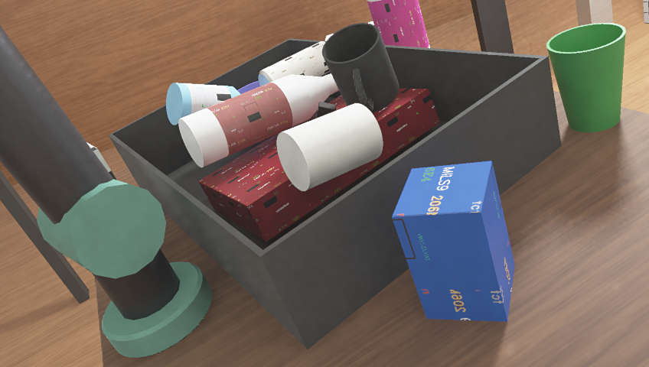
(1) What's the length of the vector from the box at (x=457, y=241) to the mug at (x=361, y=68)? Reply in plain English.
Solution: The distance separating the box at (x=457, y=241) and the mug at (x=361, y=68) is roughly 33.8 cm.
(2) From where this photo was taken, how far away is the box at (x=457, y=241)? Reply in plain English.
Solution: In camera coordinates, the box at (x=457, y=241) has a depth of 44.3 cm.
(3) Which one is less deep in the scene, the spot at (x=310, y=94) or the mug at (x=361, y=68)? Reply in plain English.
Solution: Looking at the spot at (x=310, y=94) and the mug at (x=361, y=68), what sits nearer the lens is the mug at (x=361, y=68).
(4) What depth does the camera see the cup at (x=589, y=74) at? Reply in plain English.
Solution: Seen from the camera, the cup at (x=589, y=74) lies at a depth of 62.7 cm.
